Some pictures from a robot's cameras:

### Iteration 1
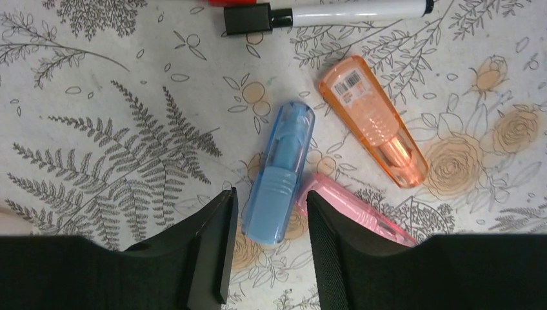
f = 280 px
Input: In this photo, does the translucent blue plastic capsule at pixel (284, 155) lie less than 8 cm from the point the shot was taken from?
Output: nope

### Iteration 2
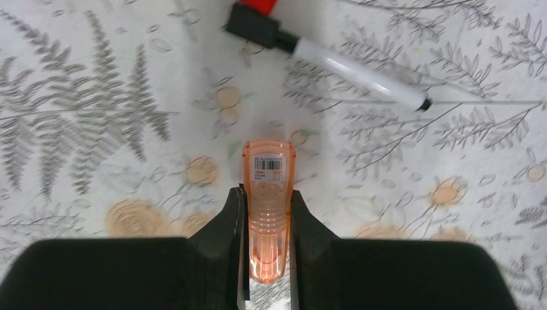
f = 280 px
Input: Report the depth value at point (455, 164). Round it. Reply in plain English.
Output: I'd say 15 cm.

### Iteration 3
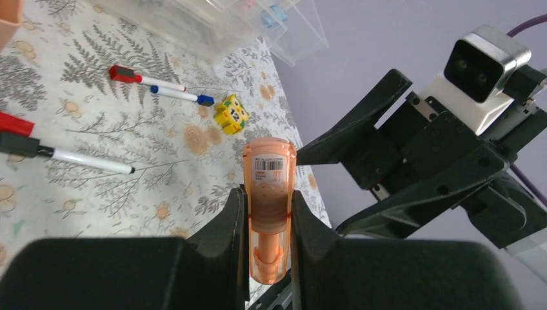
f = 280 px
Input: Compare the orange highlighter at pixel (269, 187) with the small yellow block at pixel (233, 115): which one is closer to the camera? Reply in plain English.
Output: The orange highlighter.
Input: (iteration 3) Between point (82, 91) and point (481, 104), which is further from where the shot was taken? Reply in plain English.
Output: Looks like point (82, 91).
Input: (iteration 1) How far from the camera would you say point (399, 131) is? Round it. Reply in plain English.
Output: I'd estimate 15 cm.
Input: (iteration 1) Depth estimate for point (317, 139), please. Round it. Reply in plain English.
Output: Depth: 16 cm.
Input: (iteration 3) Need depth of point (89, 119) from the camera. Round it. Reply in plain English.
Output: Close to 27 cm.
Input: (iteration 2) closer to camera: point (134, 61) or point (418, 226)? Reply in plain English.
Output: Point (134, 61) is closer.
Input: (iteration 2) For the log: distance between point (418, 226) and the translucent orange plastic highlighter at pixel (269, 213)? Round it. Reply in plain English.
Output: Somewhere around 9 cm.
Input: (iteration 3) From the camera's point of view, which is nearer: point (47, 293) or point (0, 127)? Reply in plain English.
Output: I'd say point (47, 293).
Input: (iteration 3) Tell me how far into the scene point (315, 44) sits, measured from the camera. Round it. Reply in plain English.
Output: The depth is 37 cm.
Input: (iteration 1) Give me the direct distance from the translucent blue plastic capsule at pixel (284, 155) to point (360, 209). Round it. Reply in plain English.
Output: Looks like 6 cm.
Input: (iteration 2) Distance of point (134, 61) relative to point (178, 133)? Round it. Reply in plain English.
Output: It comes to 4 cm.
